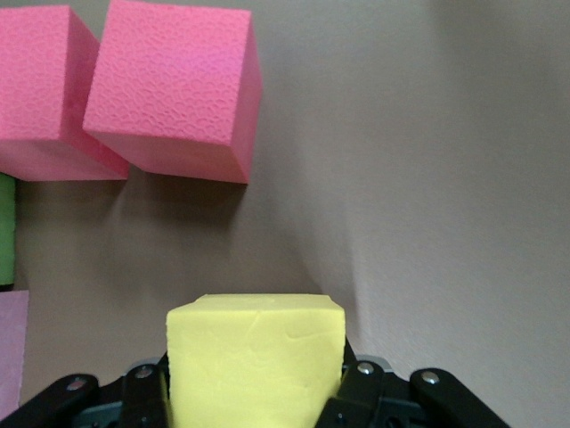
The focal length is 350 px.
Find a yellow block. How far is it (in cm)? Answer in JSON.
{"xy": [256, 358], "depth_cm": 10.8}
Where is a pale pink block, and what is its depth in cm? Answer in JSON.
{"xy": [175, 97], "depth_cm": 13.6}
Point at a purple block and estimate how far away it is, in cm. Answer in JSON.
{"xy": [12, 300], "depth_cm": 17.6}
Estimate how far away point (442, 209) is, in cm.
18.7
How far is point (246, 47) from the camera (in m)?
0.142
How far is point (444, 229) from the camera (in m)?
0.185
